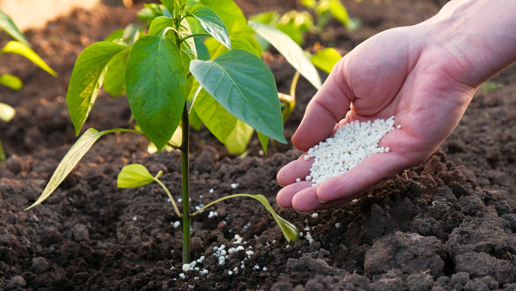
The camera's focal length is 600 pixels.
Input: The green leaf at 156,86 — how wide is it in reality?
Output: 0.037 meters, roughly.
Input: Give me a length estimate for the green leaf at 156,86.
Output: close to 0.072 meters
Input: Compute the depth of the plant stem at 185,187 in camera coordinates.
Output: Close to 0.437 meters.
Input: Find the depth of the green leaf at 156,86.
Output: 0.375 meters.
